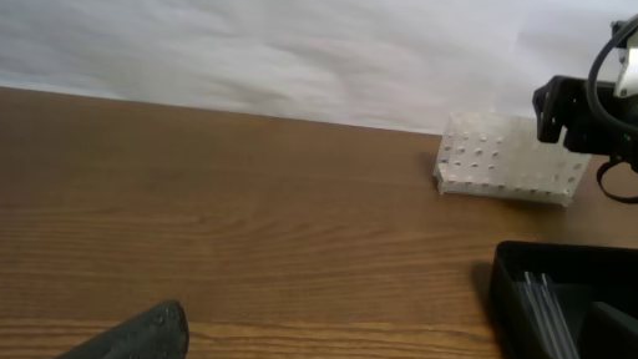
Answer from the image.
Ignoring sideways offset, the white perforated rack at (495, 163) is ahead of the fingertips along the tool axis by 38.7cm.
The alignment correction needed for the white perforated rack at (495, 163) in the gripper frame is 11.6cm to the right and 13.2cm down.
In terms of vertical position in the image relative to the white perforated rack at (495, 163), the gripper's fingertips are further down.
